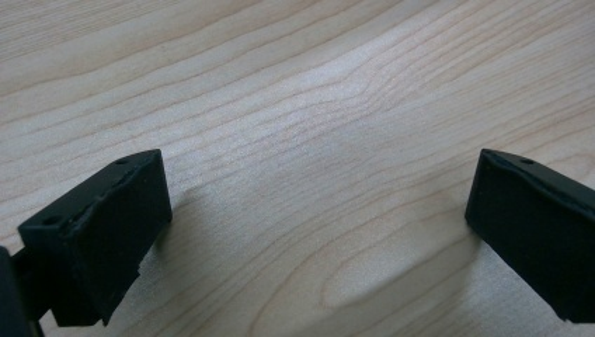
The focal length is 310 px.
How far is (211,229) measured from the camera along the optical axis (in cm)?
9.5

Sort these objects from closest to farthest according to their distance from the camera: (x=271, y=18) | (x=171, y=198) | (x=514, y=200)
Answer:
(x=514, y=200) < (x=171, y=198) < (x=271, y=18)

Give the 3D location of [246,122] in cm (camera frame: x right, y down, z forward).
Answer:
(-1.8, -1.6, 10.9)

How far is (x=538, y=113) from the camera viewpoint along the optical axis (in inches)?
4.42

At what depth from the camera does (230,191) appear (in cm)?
10.0

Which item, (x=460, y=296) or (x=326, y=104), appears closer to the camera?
(x=460, y=296)

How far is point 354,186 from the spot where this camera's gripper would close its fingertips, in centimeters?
1.4

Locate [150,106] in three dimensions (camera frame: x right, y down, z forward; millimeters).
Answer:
(-54, -23, 112)

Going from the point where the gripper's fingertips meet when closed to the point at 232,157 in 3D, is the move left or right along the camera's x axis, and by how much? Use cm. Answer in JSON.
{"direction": "left", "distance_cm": 3.2}

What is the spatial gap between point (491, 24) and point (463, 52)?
2.2 centimetres

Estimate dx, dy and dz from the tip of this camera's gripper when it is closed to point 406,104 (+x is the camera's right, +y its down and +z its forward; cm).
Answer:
(3.0, -2.6, 0.1)

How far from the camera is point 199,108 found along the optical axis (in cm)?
11.1

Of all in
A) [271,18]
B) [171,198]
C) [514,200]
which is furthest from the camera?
[271,18]

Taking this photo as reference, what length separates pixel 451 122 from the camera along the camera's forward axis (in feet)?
0.36

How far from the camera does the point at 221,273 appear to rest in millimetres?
91

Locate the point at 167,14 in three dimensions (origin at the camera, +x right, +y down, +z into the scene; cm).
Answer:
(-5.5, -6.6, 12.9)

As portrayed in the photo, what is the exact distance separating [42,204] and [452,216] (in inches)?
5.20

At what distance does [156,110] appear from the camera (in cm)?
11.1

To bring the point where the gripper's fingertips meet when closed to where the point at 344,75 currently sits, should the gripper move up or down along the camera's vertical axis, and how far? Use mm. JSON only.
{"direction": "up", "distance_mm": 38}

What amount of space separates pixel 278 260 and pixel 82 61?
109 mm

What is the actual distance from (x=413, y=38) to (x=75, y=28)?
0.14 m

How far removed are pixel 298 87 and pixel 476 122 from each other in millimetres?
67

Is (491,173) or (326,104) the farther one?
(326,104)

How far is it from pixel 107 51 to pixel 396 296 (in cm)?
13.9

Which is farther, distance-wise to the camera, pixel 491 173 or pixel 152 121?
pixel 152 121

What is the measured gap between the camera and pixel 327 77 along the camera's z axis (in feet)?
0.38

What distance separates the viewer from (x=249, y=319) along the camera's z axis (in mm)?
86
